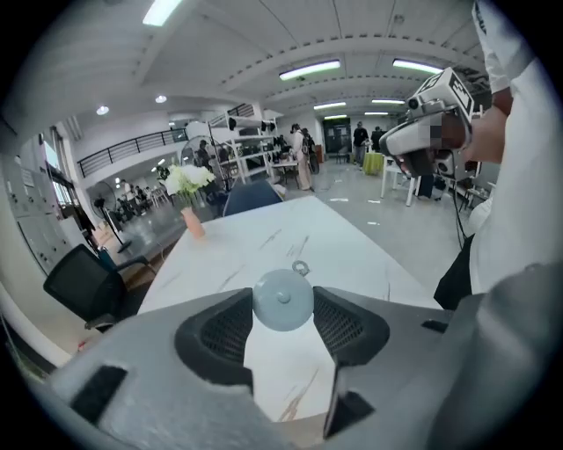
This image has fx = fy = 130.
- the case at x=281, y=300 distance from viewpoint: 9cm
- farthest of pixel x=397, y=282 and pixel x=186, y=266: pixel x=186, y=266
- pixel x=285, y=313 vs pixel x=259, y=274 nearer: pixel x=285, y=313
- real distance the case at x=281, y=300 to pixel x=267, y=197: 88cm
